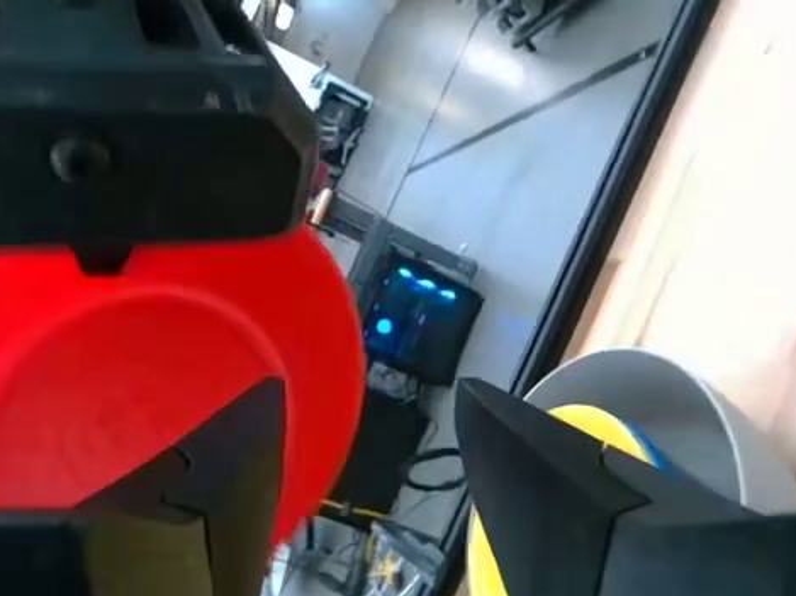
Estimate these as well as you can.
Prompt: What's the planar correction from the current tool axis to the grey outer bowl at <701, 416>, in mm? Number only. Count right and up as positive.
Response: (165, -77)

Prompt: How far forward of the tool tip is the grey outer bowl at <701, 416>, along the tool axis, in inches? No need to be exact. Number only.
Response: 5

